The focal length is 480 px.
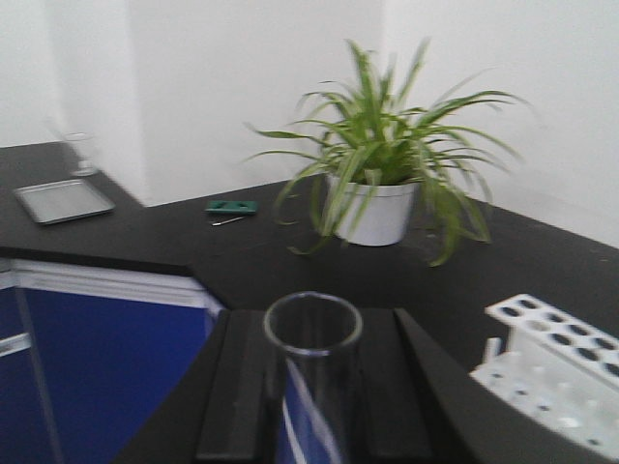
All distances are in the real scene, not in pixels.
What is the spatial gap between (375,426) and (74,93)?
150.7 centimetres

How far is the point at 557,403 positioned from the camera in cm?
52.7

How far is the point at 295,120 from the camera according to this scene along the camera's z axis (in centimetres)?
125.4

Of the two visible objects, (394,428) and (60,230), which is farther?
(60,230)

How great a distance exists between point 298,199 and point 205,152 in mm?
246

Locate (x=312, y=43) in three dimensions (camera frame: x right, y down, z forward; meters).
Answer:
(0.007, -0.440, 1.210)

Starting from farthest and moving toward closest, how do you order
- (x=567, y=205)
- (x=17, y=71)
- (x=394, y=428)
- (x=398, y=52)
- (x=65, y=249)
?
(x=17, y=71), (x=398, y=52), (x=567, y=205), (x=65, y=249), (x=394, y=428)

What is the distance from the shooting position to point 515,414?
0.075m

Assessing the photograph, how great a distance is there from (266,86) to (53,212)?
0.555m

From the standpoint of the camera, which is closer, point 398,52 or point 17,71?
point 398,52

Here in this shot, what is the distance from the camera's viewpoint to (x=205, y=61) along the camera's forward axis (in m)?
1.049

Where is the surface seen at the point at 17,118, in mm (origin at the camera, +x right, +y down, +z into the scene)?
(-914, -309, 1503)

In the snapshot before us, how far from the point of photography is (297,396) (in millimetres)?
89

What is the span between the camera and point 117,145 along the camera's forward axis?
1.157 meters

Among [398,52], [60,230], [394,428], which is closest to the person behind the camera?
[394,428]

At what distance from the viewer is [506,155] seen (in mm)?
1128

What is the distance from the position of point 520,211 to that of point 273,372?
3.792 feet

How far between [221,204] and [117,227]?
226 mm

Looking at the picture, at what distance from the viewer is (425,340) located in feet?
0.326

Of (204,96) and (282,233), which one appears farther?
(204,96)

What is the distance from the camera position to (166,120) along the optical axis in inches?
40.91

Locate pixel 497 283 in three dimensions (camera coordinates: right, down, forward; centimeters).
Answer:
(32.1, 11.5, 82.4)

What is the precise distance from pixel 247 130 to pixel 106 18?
378 mm
